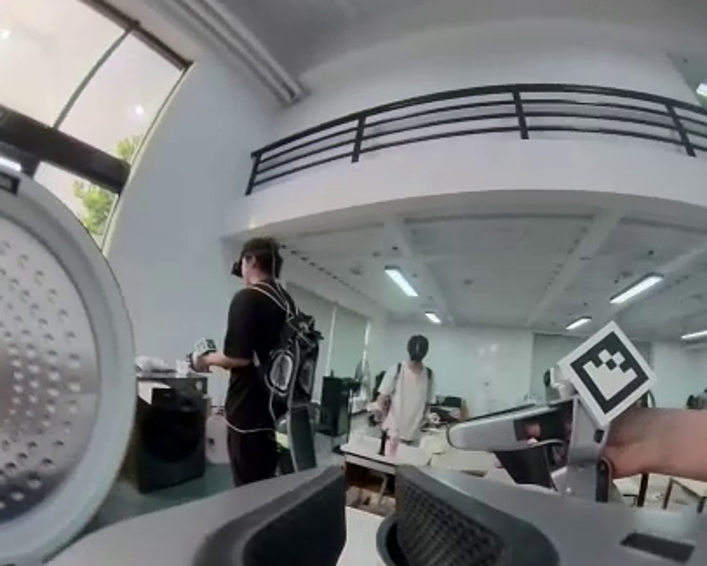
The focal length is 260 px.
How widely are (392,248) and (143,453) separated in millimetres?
3306

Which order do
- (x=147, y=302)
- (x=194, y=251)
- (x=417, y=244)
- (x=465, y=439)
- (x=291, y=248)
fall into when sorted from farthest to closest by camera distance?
(x=291, y=248), (x=417, y=244), (x=194, y=251), (x=147, y=302), (x=465, y=439)

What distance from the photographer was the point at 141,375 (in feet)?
4.964

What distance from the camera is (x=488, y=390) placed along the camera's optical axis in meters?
4.724

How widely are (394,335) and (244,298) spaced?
16.661 feet

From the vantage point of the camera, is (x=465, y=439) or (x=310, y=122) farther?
(x=310, y=122)

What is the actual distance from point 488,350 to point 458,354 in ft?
2.091

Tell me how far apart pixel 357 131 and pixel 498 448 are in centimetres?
308.2

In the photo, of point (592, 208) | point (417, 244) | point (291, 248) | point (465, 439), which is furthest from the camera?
point (291, 248)

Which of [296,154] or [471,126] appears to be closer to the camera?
[471,126]

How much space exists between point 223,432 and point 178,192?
254.0 centimetres

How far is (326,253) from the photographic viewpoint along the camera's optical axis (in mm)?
3966

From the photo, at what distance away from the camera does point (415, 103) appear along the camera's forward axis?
97.77 inches

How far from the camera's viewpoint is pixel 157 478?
1.322m

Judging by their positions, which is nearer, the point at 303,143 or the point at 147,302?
the point at 147,302

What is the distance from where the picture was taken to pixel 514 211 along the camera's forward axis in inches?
87.23

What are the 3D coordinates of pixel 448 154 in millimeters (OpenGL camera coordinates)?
(712, 1021, -1934)

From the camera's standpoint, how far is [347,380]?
4.205 meters

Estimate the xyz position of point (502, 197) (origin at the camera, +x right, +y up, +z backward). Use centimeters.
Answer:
(105.6, 65.3, -175.3)

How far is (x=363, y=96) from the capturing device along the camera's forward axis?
3037 millimetres

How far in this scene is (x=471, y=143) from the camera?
1.868 m

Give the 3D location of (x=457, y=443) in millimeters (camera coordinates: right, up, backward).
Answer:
(103, -155, -215)

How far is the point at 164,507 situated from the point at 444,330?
217.28 inches
